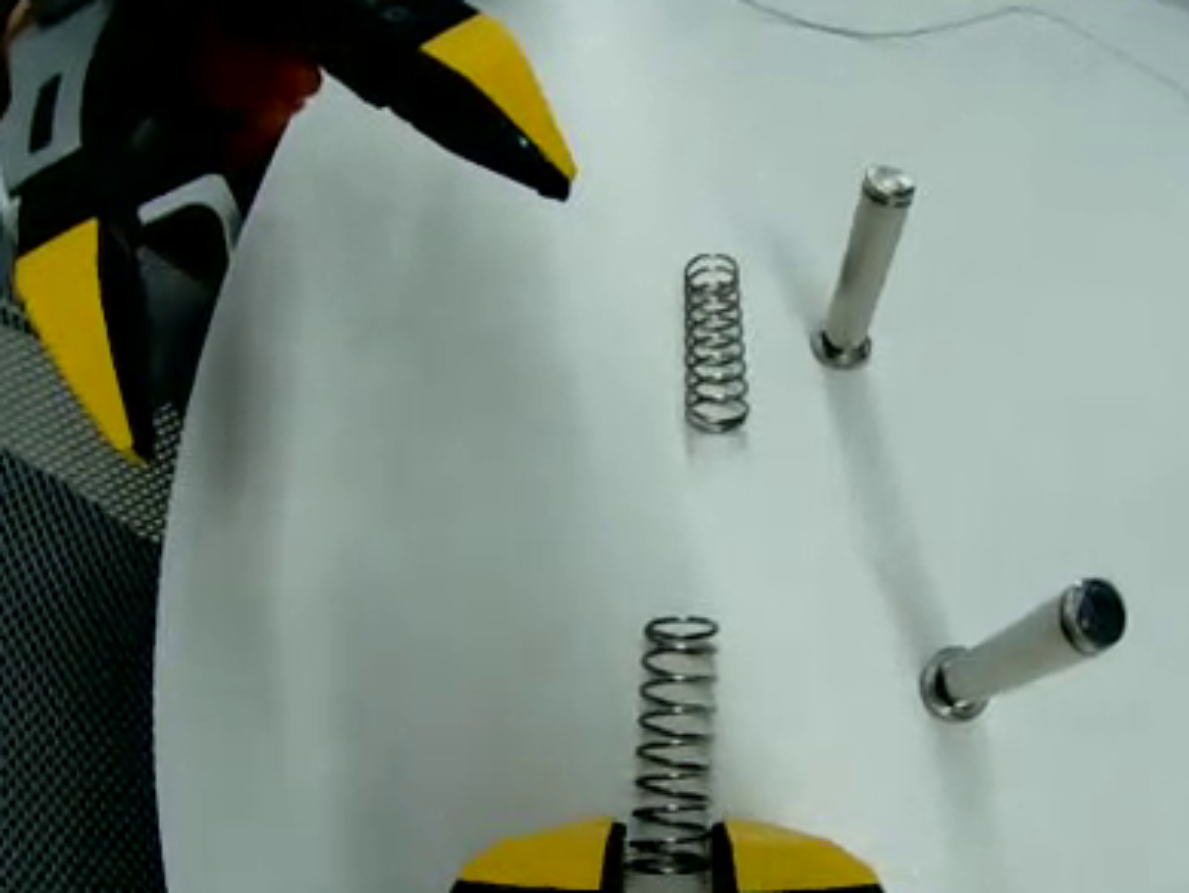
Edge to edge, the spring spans 0.016 m.
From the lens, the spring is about 0.126 m away.
